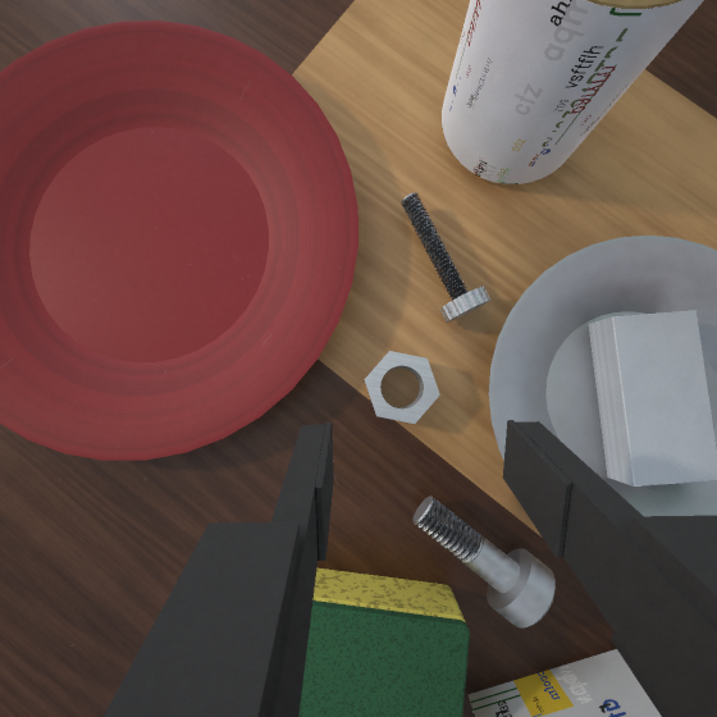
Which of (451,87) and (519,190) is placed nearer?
(451,87)

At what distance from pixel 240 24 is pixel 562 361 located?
25.7cm

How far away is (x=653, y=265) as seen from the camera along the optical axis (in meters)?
0.202

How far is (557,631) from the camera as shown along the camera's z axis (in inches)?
8.07

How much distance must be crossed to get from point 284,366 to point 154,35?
0.186 m

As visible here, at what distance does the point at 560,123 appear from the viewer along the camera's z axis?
16.8 cm

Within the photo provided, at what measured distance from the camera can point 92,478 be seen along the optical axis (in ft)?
0.707

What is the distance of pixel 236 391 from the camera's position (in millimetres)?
202

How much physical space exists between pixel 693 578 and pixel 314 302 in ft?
0.554

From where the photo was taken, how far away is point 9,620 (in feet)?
0.691

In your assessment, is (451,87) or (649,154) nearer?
(451,87)

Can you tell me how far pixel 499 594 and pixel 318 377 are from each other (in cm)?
13.4

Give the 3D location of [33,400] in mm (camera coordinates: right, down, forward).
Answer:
(-160, 20, 203)

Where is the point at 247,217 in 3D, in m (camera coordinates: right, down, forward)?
(-0.059, -0.075, 0.220)

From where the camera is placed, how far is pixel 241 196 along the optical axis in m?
0.221

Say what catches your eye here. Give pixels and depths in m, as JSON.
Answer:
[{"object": "can", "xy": [546, 77], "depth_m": 0.147}, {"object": "plate", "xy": [561, 355], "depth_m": 0.211}, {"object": "sponge", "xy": [383, 648], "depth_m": 0.169}, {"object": "nut", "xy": [425, 387], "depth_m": 0.198}, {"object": "bolt", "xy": [510, 578], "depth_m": 0.186}, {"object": "block", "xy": [653, 398], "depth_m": 0.187}]

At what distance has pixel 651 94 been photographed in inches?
8.87
